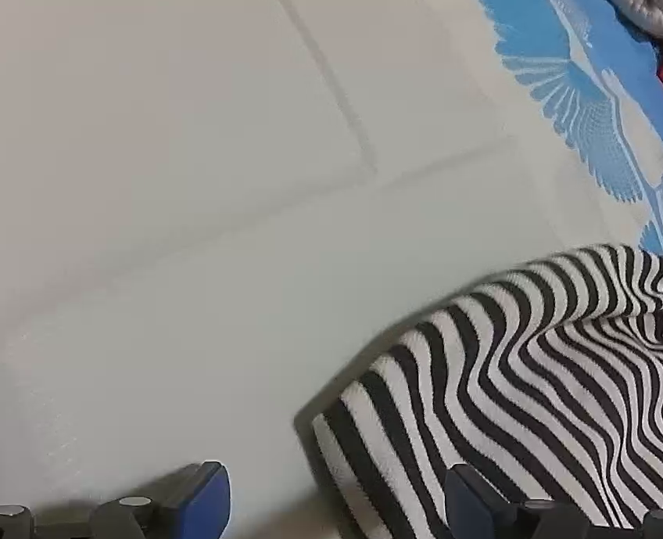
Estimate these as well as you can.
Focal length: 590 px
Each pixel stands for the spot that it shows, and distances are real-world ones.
Query: how far away is point (353, 28) from point (73, 337)
Result: roughly 215 millimeters
Query: Point (73, 337) — depth?
Result: About 162 millimeters from the camera.
Query: Calculate the distance from point (231, 393) to point (346, 371).
Result: Straight line: 50 millimeters.
Query: What's the depth to point (231, 393)?
Result: I'd estimate 187 millimeters.
Query: What's the camera's distance to point (353, 28)?
Result: Somewhere near 292 millimeters.
Query: I'm wondering how far point (370, 206) is from point (57, 424).
Result: ~159 millimeters
